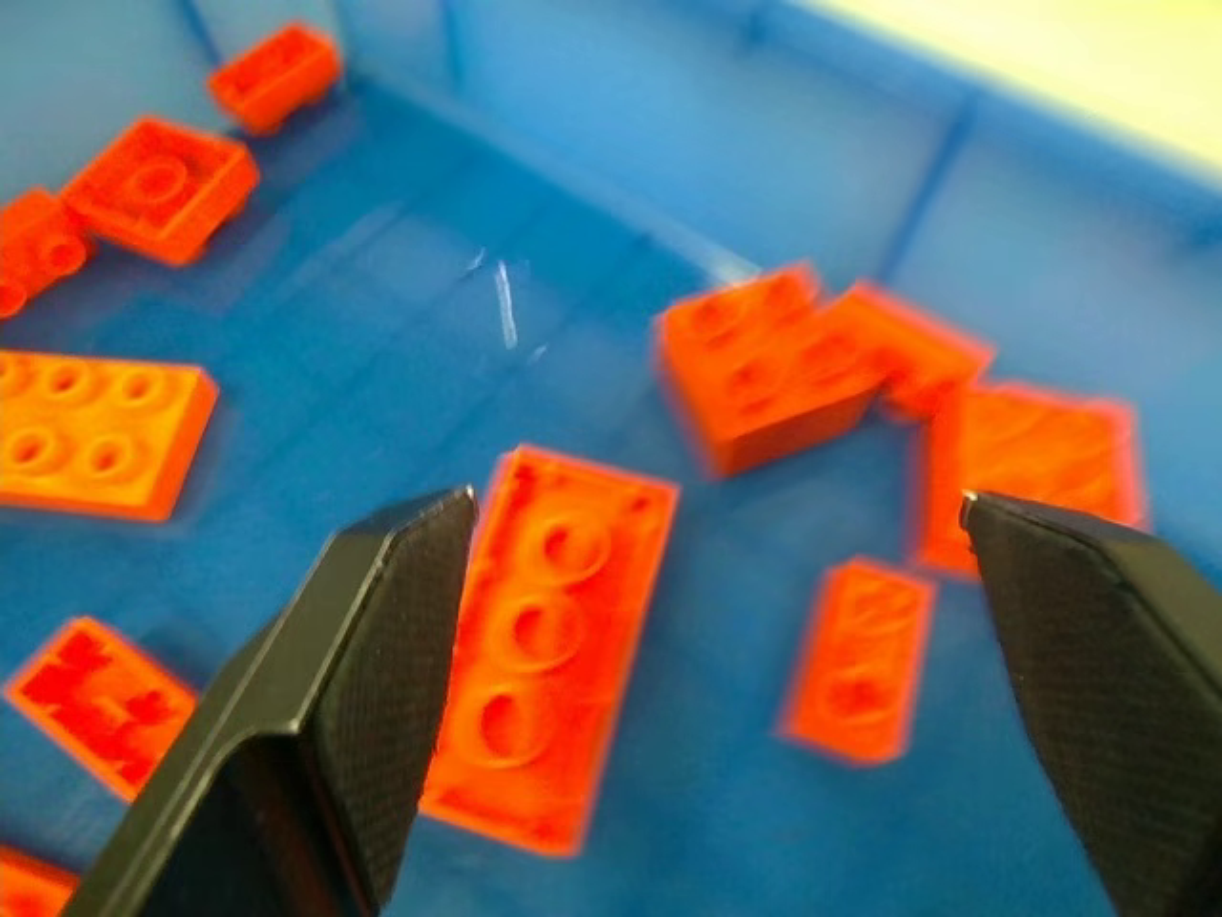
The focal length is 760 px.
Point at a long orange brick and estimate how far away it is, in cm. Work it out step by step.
Pixel: (545, 640)
Endpoints: (487, 836), (592, 464)
Apparent size = √((592 − 487)² + (836 − 464)²) = 387 px
Actual size ≈ 7.1 cm
Depth = focal length × actual size / apparent size = 760 × 7.1 / 387 = 13.9 cm
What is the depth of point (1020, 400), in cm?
15.4
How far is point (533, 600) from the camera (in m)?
0.139
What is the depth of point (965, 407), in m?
0.154
